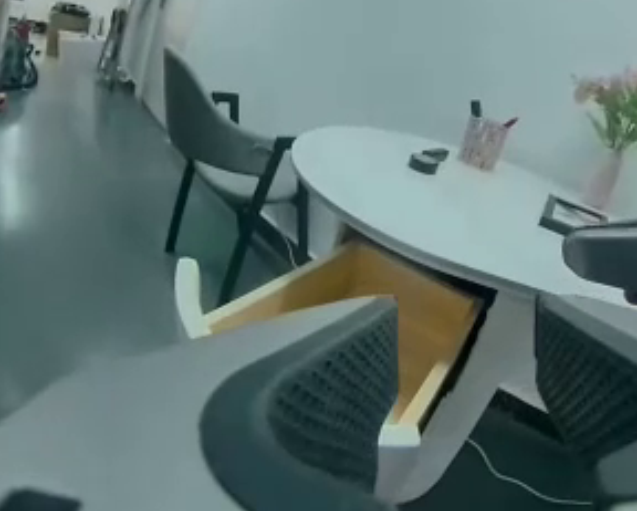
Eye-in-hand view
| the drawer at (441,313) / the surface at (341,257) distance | 17 cm |
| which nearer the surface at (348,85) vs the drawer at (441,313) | the drawer at (441,313) |
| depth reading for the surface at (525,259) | 32 cm |
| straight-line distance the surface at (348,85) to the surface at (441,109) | 40 cm |
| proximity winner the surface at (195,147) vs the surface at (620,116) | the surface at (620,116) |
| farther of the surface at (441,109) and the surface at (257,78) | the surface at (257,78) |
